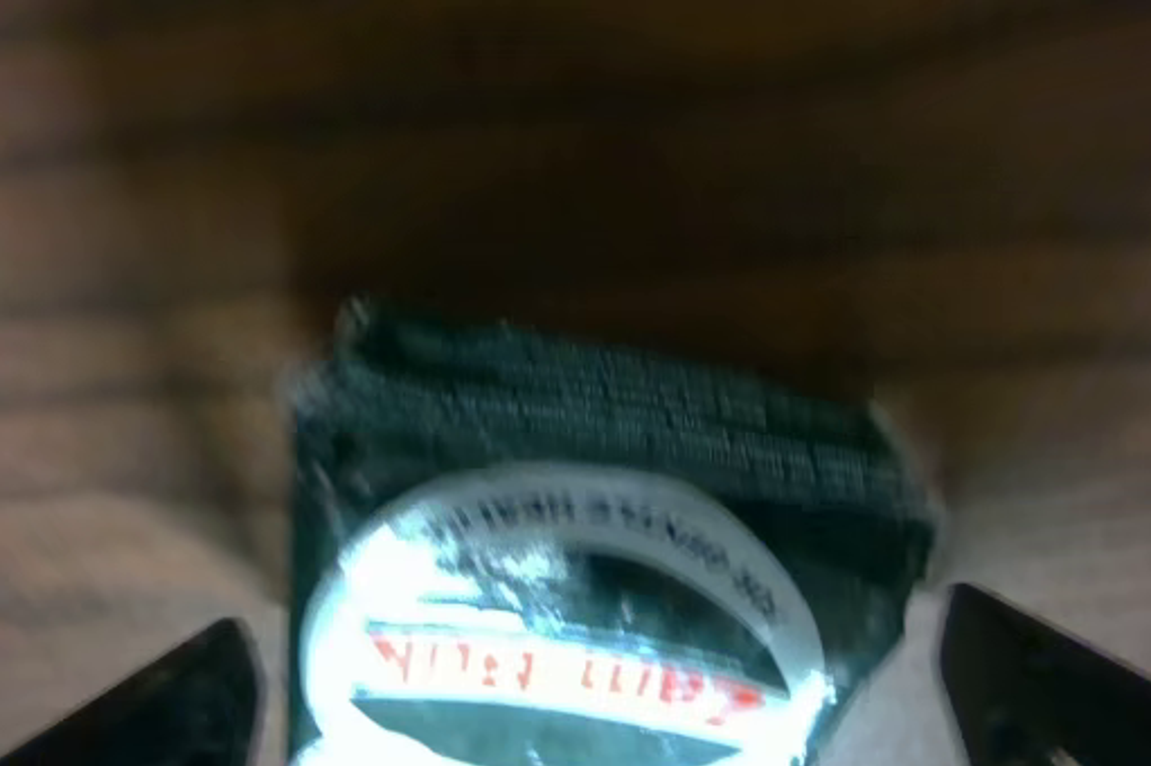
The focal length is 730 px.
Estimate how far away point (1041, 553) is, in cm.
10.0
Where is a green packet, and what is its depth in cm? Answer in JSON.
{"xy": [613, 541], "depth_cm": 7.5}
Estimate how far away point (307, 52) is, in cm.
7.5
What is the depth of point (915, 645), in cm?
10.5
